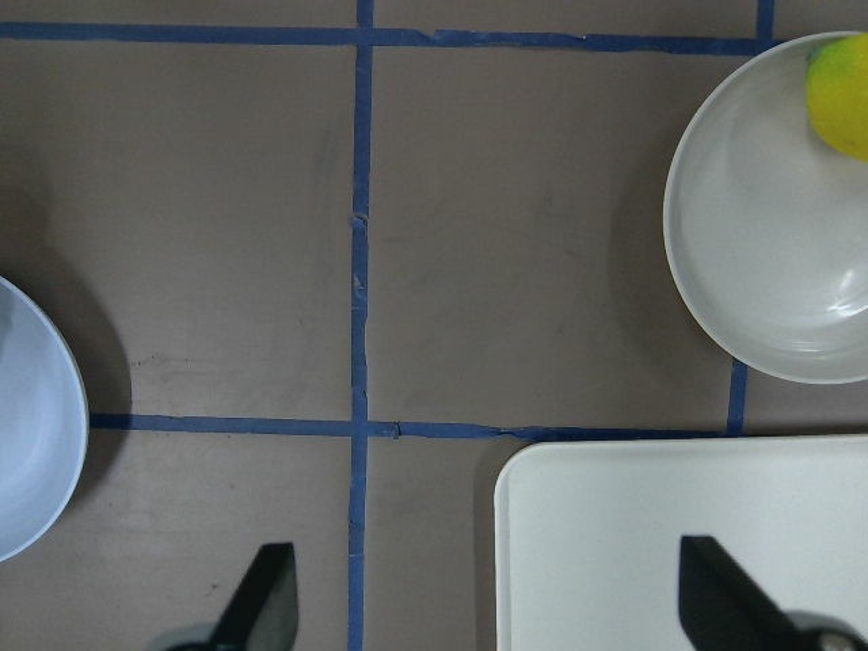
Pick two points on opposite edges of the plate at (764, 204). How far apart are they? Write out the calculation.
Physical size ~ 18.4 cm
Edge pixels: (765, 52), (765, 372)
Size in pixels = 372 - 52 = 320 px
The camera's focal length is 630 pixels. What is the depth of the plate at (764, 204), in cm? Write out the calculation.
Depth = focal length * physical size / size in pixels = 630 * 18.4 / 320 = 36.2 cm
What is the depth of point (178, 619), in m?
0.42
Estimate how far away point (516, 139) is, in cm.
38.0
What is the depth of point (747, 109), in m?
0.37
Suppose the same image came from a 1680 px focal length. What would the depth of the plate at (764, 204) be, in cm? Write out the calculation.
Depth = focal length * physical size / size in pixels = 1680 * 18.4 / 320 = 96.6 cm
